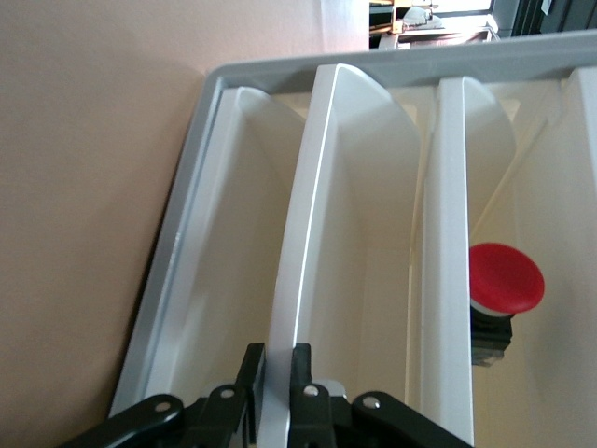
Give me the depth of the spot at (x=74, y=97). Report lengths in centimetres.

roughly 14.3 cm

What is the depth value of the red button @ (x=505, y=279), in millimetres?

roughly 164 mm

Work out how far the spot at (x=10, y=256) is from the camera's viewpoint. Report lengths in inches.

roughly 4.8 in

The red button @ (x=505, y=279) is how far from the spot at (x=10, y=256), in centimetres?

roughly 19.8 cm

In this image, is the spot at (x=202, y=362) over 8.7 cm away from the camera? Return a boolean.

true

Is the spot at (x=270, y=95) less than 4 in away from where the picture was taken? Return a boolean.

false

